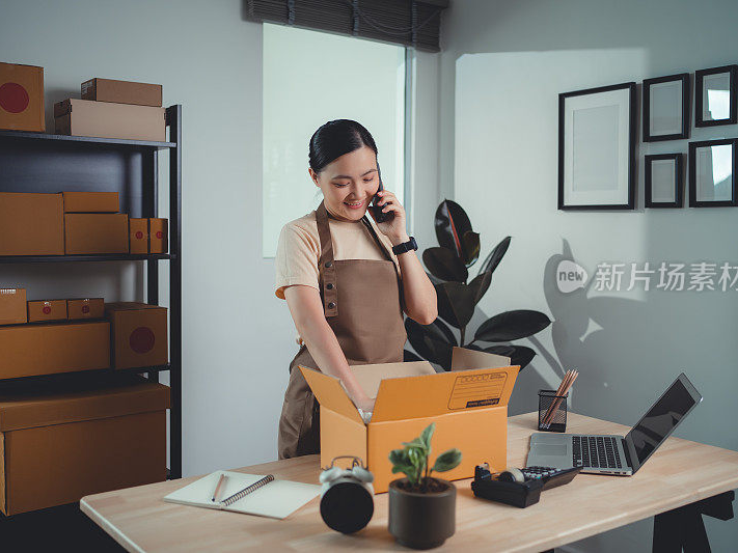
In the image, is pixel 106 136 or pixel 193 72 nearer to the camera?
pixel 106 136

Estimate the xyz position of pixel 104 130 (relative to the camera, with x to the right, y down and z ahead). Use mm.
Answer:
(-1019, -564, 2787)

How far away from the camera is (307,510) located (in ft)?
4.97

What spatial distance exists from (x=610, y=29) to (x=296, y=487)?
2.54m

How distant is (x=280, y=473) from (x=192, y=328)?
176 cm

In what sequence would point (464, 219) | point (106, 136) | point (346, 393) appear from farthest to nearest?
point (464, 219) > point (106, 136) > point (346, 393)

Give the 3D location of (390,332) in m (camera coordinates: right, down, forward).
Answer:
(0.06, 0.16, 2.08)

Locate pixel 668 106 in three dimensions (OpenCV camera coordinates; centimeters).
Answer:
(122, -69, 294)

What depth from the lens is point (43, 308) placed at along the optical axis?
8.90 feet

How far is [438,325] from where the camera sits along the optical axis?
11.2 feet

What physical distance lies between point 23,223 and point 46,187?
0.38 metres

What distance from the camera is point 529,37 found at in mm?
3610

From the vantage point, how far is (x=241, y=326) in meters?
3.55

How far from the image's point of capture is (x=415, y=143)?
4.12 metres

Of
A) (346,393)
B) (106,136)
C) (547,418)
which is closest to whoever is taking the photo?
(346,393)

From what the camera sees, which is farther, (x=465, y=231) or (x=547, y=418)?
(x=465, y=231)

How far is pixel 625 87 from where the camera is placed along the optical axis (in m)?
3.11

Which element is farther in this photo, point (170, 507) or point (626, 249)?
point (626, 249)

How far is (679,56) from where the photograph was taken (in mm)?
2917

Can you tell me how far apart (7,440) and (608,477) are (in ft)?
6.64

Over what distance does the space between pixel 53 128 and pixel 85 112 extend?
33 cm

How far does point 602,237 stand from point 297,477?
6.72 ft

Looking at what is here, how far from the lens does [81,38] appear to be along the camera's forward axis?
3.06 m
